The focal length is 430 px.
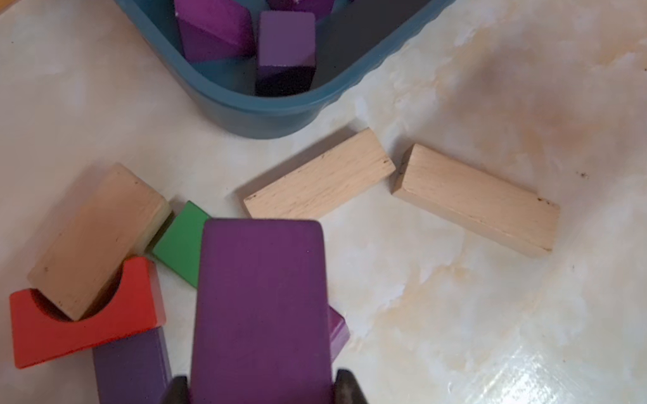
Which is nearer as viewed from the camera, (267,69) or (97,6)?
(267,69)

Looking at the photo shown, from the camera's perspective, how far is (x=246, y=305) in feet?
0.306

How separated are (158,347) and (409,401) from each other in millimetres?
116

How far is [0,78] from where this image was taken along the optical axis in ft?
0.674

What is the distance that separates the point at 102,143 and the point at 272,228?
6.16 inches

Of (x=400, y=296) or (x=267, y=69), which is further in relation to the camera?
(x=400, y=296)

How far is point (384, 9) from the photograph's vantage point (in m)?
0.253

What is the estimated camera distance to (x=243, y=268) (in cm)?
9.6

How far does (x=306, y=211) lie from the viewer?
0.209 meters

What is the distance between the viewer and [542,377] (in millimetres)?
228

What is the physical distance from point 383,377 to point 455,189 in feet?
0.297

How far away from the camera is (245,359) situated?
0.295 ft

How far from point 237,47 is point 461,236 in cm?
14.9

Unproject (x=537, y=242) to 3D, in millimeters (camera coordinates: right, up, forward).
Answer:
(98, -16, 226)

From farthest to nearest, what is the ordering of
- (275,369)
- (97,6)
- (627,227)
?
(627,227) > (97,6) > (275,369)

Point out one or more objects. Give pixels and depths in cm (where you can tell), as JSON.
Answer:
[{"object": "storage bin", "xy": [307, 111]}, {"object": "long purple brick", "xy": [262, 301], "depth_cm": 9.4}]

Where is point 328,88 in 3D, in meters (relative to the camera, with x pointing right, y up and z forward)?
(0.001, 0.042, 0.167)

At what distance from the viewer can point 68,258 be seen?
0.169 metres
